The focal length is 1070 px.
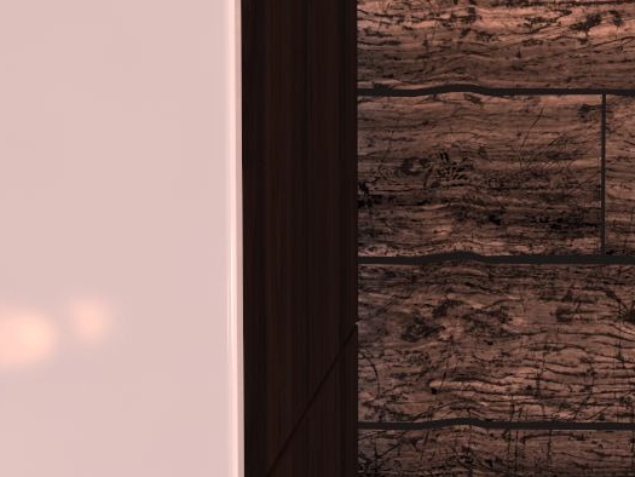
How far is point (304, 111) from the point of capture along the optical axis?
0.51 meters

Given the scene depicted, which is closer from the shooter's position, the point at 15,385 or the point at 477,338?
the point at 15,385

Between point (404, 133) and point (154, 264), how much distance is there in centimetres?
95

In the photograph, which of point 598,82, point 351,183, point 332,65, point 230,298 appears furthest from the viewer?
point 598,82

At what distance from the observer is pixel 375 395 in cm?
123

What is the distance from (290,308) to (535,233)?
0.80 m

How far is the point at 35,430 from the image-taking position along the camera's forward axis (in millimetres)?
304

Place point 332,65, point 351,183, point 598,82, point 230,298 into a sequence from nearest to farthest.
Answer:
point 230,298, point 332,65, point 351,183, point 598,82

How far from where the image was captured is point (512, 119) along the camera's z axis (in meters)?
1.22

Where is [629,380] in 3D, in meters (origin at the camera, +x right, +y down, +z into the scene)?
(0.36, 0.16, 1.21)

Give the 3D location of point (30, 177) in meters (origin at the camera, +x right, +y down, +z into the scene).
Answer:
(-0.08, -0.02, 0.30)

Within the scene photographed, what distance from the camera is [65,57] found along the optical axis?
0.30m

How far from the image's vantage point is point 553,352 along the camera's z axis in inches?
47.8

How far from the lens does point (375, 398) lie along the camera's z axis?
124cm

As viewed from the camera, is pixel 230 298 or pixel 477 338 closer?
pixel 230 298

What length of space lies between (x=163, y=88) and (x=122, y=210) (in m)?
0.03

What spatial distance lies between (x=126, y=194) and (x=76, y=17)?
50 millimetres

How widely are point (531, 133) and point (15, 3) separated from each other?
97cm

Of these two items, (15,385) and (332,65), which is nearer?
(15,385)

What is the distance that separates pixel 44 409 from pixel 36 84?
9cm

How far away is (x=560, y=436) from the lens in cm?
122

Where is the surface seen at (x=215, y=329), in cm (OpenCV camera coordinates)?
(-3, 3, 30)

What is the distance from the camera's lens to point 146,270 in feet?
0.98
